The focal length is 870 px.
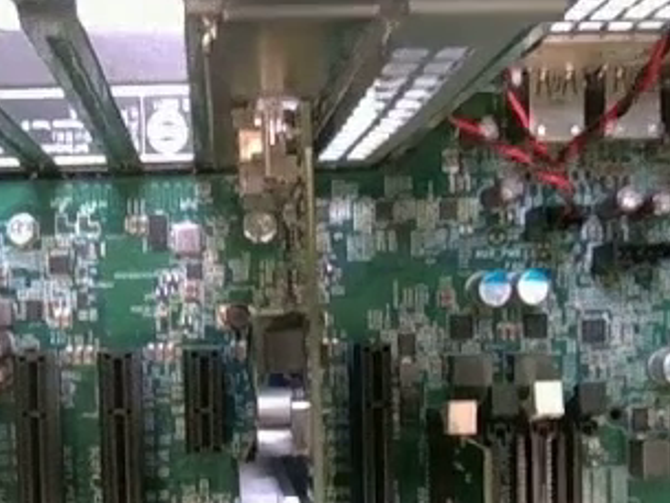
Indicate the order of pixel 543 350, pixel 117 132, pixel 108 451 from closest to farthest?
1. pixel 117 132
2. pixel 108 451
3. pixel 543 350

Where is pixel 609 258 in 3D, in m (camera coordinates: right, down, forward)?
(0.067, 0.002, 0.225)

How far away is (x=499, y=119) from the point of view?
21.3 cm

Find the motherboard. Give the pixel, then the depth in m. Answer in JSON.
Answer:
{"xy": [102, 262], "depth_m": 0.208}

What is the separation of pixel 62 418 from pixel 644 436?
0.473 ft

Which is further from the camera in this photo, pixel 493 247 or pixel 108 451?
pixel 493 247

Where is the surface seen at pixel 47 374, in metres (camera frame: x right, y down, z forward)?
(-0.069, 0.029, 0.201)

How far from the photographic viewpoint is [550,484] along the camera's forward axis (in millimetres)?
218

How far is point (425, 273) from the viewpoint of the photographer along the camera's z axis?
21.9cm

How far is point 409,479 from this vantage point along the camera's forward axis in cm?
21.5

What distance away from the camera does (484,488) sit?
0.698 feet

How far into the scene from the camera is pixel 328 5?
111 mm

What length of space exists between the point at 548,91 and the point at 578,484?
9.4 cm

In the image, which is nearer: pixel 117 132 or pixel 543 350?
pixel 117 132

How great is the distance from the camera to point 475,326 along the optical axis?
220 mm

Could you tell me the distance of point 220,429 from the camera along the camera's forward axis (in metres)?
0.21

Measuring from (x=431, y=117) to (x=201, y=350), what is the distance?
0.08 meters

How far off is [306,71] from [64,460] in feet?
0.39
